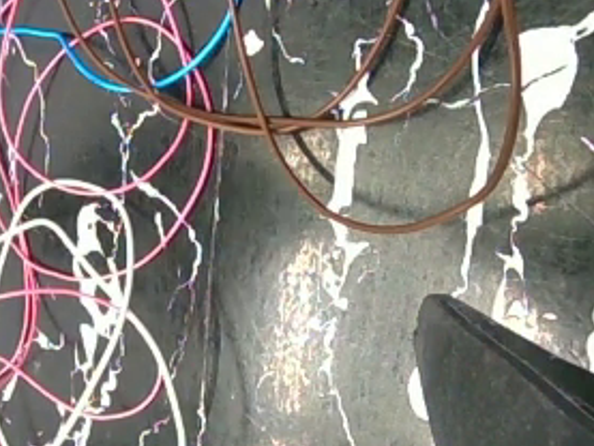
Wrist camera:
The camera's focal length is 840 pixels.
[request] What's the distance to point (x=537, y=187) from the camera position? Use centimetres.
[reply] 18.2 centimetres or so.
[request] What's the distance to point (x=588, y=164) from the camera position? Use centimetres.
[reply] 17.6 centimetres or so.
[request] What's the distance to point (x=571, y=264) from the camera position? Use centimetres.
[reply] 18.0 centimetres or so.
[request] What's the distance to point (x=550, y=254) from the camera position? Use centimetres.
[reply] 18.2 centimetres or so.
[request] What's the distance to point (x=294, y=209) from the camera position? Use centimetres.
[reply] 22.2 centimetres or so.
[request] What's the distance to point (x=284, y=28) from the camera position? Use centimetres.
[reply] 21.9 centimetres or so.
